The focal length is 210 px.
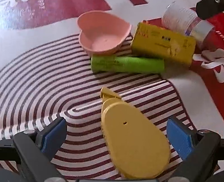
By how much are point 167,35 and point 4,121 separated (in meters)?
0.196

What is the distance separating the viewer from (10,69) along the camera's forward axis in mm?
230

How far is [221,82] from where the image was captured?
0.224 meters

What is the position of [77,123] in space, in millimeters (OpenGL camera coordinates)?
(-31, -30, -190)

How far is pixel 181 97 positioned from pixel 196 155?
14.3 cm

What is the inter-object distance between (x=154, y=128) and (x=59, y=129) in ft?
0.278

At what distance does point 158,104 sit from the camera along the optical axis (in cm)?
20.7

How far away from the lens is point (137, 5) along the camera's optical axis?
0.320 metres

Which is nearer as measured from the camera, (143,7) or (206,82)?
(206,82)

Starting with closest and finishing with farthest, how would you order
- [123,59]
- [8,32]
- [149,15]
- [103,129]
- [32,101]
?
[103,129] → [32,101] → [123,59] → [8,32] → [149,15]

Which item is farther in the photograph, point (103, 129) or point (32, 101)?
point (32, 101)

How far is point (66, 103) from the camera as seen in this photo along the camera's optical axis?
20.8cm

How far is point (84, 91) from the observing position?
21.8cm

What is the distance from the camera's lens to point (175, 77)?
0.229 m

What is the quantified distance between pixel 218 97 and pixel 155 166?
0.115 metres

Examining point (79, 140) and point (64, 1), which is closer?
point (79, 140)

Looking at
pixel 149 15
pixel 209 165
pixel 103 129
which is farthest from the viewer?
pixel 149 15

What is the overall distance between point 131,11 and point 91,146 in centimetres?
21.7

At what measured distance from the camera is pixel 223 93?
0.219 meters

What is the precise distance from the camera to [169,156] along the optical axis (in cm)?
16.5

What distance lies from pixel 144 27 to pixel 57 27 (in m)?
0.124

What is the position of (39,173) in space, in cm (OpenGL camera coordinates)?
(-2.5, -2.9, -6.8)

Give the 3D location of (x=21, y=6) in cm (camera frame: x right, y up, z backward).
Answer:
(-15.3, 13.7, -30.8)
